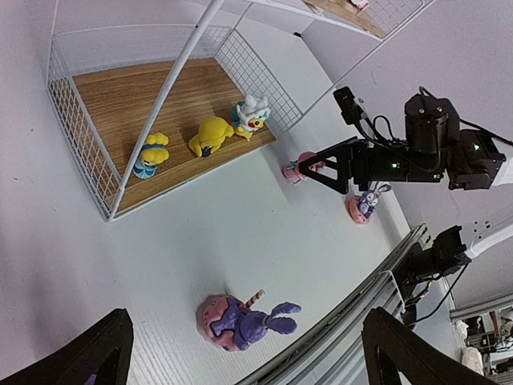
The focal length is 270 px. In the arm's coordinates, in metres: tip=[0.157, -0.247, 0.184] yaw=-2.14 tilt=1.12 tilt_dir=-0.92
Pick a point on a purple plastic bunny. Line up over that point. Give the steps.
Purple plastic bunny: pixel (250, 325)
Going straight down, the gripper lands at: (134, 328)
Gap right in the image: about 0.097 m
Gap up in the image: about 0.011 m
Image right, in the arm's axes = (cos(yaw), sin(yaw)) = (cos(-2.14), sin(-2.14)) = (-0.539, -0.842)
Image up, in the arm's axes = (-sin(yaw), cos(yaw)) = (0.842, -0.539)
Move = gap right * image right + gap up * image up = 0.097 * (-0.539, -0.842) + 0.011 * (0.842, -0.539) = (-0.043, -0.088) m
Goal = tip + move = (0.157, -0.247) + (-0.043, -0.088) = (0.114, -0.335) m
Length of the move = sqrt((-0.043)^2 + (-0.088)^2) = 0.098 m
Lined up to begin with (within 0.02 m)? 0.098 >= 0.02, so no
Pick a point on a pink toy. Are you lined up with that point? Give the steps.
Pink toy: pixel (292, 176)
Going straight down, the gripper lands at: (134, 328)
Gap right in the image: about 0.200 m
Gap up in the image: about 0.241 m
Image right, in the arm's axes = (cos(yaw), sin(yaw)) = (cos(-2.14), sin(-2.14)) = (-0.539, -0.842)
Image up, in the arm's axes = (-sin(yaw), cos(yaw)) = (0.842, -0.539)
Move = gap right * image right + gap up * image up = 0.200 * (-0.539, -0.842) + 0.241 * (0.842, -0.539) = (0.095, -0.298) m
Goal = tip + move = (0.157, -0.247) + (0.095, -0.298) = (0.252, -0.545) m
Length of the move = sqrt(0.095^2 + (-0.298)^2) = 0.313 m
Lined up (within 0.02 m)? 0.313 >= 0.02, so no
